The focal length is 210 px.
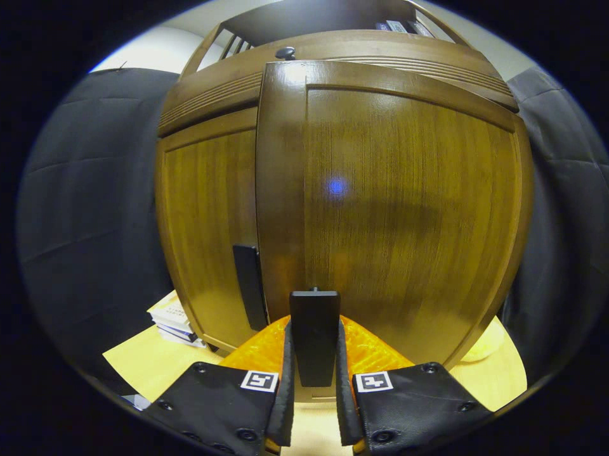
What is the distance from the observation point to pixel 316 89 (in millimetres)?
117

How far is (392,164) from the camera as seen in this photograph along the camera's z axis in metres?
0.125

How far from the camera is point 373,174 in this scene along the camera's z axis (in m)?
0.129

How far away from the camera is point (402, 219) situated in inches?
5.24

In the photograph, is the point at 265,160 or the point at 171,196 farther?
the point at 171,196

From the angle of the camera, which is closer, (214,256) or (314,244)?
(314,244)

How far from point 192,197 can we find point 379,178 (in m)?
0.263

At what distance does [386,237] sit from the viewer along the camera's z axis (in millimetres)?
137

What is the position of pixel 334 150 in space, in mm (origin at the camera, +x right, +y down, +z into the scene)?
(20, -60, 128)

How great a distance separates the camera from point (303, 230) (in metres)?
0.140

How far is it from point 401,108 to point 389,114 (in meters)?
0.013

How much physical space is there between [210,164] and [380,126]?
0.725 feet

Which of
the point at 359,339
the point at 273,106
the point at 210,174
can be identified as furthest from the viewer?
the point at 210,174

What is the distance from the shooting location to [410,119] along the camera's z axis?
114 millimetres

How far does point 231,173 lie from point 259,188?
134 mm

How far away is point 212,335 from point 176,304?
0.200 meters

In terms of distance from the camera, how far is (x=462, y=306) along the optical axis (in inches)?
5.73

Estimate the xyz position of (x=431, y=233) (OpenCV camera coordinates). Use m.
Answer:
(0.095, 0.004, 0.132)

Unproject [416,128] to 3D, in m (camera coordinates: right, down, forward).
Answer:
(0.080, -0.084, 0.116)

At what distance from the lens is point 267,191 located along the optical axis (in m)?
0.130

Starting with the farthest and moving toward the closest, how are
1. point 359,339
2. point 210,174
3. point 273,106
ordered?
1. point 210,174
2. point 273,106
3. point 359,339

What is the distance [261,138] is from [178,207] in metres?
0.247

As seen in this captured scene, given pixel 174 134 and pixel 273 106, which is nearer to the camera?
pixel 273 106
